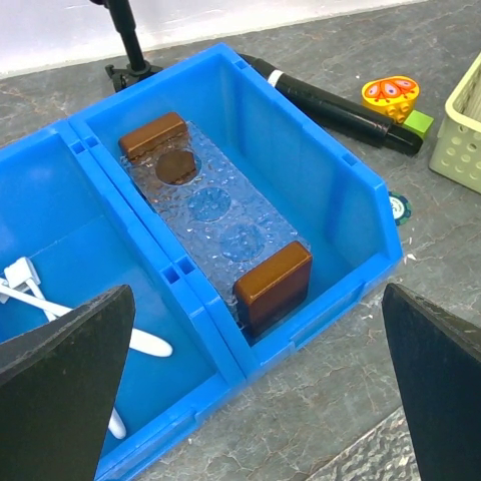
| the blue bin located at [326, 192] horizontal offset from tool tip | right by 5.4 cm |
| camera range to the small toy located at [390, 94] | 46.1 cm |
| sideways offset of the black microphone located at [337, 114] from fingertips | right by 8.2 cm |
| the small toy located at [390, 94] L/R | right |
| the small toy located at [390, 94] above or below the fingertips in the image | above |
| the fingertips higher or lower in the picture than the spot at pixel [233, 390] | higher |
